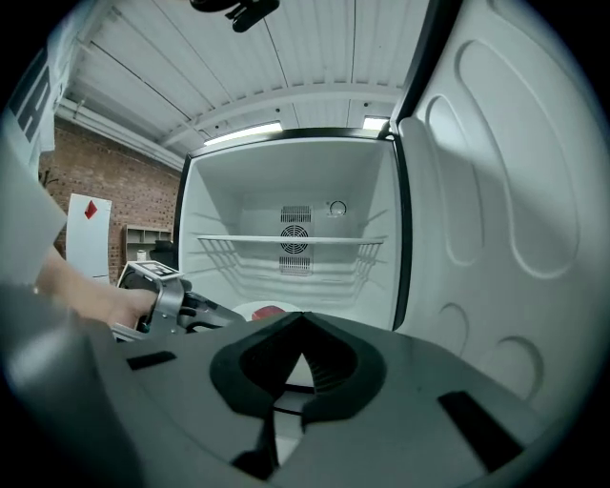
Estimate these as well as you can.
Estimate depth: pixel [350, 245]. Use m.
Approximately 0.387 m.
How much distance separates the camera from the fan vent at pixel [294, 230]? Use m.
About 0.412 m.
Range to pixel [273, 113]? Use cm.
About 165.0 cm.
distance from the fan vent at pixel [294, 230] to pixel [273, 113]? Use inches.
I get 88.8 in.
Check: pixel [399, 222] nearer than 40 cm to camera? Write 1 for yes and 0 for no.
1
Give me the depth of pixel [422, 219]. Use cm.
Approximately 11.5 cm.
